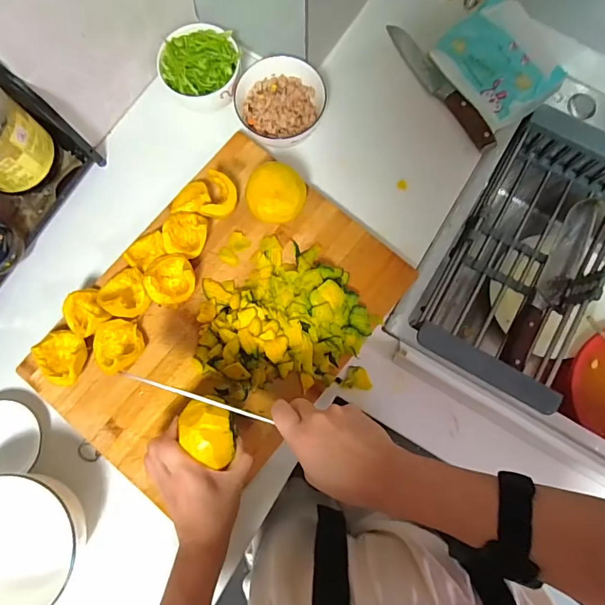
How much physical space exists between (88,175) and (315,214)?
1.023 feet

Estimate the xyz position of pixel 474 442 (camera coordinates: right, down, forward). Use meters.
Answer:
(0.208, 0.169, 0.508)

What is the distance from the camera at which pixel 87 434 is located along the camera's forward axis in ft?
1.66

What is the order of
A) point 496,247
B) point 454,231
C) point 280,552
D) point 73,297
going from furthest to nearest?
point 496,247 > point 454,231 > point 73,297 > point 280,552

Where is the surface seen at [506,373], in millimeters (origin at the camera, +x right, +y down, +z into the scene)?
(257, 90, 528)

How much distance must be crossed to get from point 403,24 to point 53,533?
0.80m

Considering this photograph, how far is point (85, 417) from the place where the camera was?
0.51 m

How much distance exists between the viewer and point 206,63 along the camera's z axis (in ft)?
1.74

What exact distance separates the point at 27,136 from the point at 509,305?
2.359 feet

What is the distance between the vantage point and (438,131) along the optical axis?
564 millimetres

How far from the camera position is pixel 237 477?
43.1cm

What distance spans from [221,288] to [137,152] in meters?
0.24

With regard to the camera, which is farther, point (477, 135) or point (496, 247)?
point (496, 247)

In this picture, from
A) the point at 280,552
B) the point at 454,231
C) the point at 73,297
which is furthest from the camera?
the point at 454,231

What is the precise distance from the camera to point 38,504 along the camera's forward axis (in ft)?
1.59

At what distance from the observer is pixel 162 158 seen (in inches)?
23.68

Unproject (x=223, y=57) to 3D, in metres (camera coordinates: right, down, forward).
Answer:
(-0.100, -0.311, 0.532)

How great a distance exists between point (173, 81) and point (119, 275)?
0.26 m

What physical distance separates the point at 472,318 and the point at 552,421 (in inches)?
9.53

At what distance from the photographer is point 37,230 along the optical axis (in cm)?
54.7

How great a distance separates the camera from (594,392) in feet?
2.25

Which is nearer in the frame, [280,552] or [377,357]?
[280,552]
